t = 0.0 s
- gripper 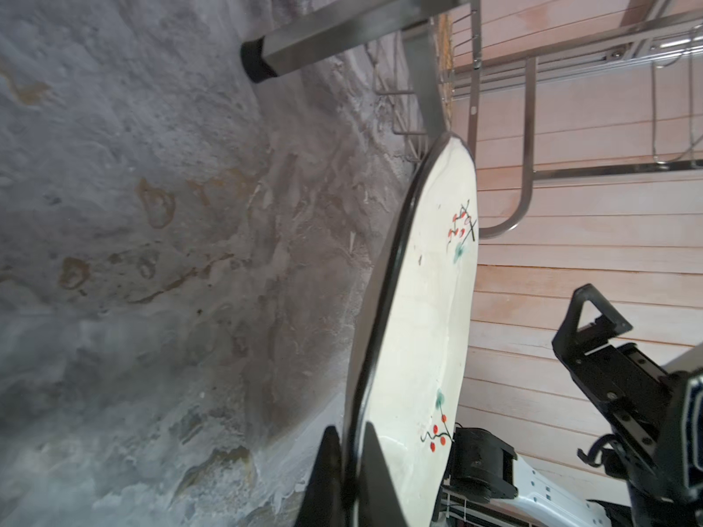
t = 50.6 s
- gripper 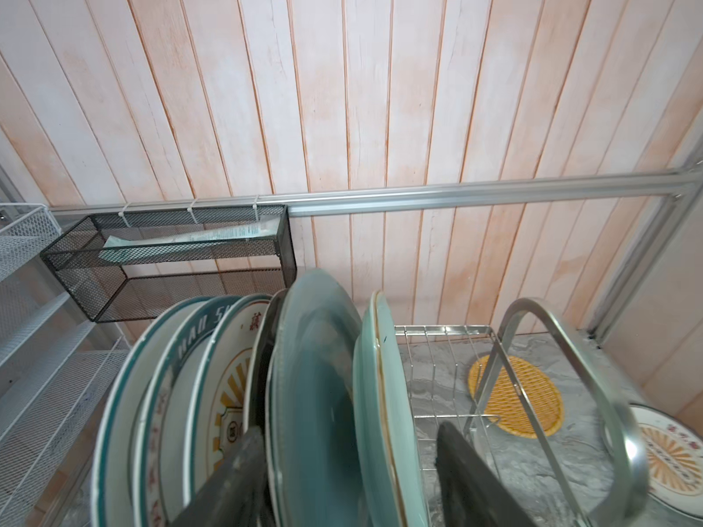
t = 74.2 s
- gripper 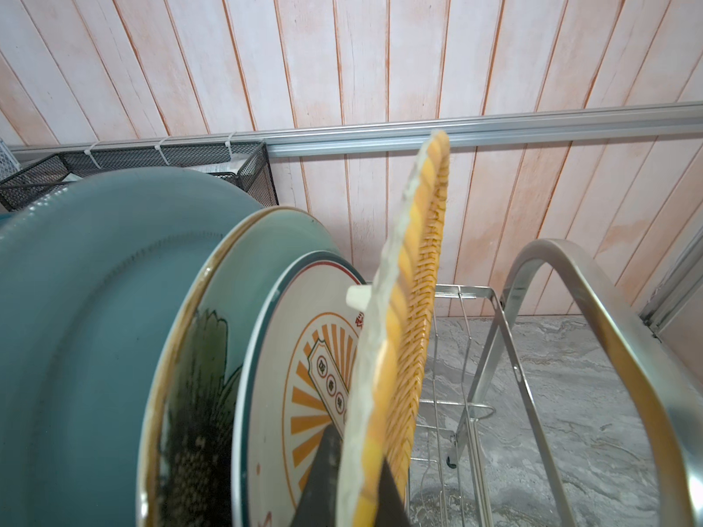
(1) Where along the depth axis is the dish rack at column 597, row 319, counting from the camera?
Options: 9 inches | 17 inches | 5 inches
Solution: 5 inches
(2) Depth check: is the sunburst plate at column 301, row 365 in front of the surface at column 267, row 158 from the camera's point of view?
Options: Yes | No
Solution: Yes
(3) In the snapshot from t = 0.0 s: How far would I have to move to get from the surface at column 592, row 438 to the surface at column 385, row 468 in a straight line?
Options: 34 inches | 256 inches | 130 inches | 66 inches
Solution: 34 inches
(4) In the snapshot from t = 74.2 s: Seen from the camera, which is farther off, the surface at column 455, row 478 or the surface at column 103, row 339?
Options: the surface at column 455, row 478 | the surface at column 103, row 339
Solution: the surface at column 455, row 478
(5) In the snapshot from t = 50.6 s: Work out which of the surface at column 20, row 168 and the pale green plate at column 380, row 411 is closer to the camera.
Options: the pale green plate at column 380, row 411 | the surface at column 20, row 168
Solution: the pale green plate at column 380, row 411
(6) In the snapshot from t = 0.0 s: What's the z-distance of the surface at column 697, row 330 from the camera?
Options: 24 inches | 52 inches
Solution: 24 inches
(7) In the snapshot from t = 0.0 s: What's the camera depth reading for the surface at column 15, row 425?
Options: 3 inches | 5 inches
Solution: 3 inches
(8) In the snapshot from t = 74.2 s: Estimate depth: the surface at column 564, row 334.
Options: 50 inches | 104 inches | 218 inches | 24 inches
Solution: 24 inches
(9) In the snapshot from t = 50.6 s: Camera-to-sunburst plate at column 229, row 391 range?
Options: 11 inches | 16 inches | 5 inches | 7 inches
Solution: 7 inches
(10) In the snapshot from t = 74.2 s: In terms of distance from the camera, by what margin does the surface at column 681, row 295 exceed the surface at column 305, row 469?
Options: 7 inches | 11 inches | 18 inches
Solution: 18 inches
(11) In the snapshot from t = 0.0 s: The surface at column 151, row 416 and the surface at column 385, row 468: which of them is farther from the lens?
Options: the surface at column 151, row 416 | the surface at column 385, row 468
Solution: the surface at column 151, row 416
